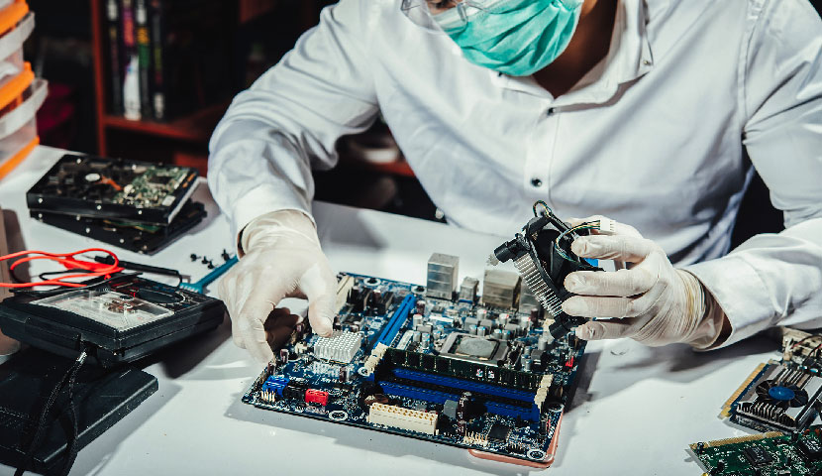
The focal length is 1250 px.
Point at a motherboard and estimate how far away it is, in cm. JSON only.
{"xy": [433, 364], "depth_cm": 97.1}
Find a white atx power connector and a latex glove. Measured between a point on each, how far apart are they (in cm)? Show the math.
White atx power connector: at (403, 418), depth ≈ 93.6 cm
Latex glove: at (640, 295), depth ≈ 99.7 cm
Offset in the image plane ≈ 20.9 cm
Depth offset = 99.7 - 93.6 = 6.1 cm
Straight-line distance = sqrt(offset in the image plane^2 + depth offset^2) = sqrt(20.9^2 + 6.1^2) = 21.8 cm
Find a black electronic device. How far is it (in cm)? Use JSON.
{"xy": [129, 229], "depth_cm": 120.6}
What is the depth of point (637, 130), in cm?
121.6
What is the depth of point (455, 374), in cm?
97.0
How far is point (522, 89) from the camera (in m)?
1.22
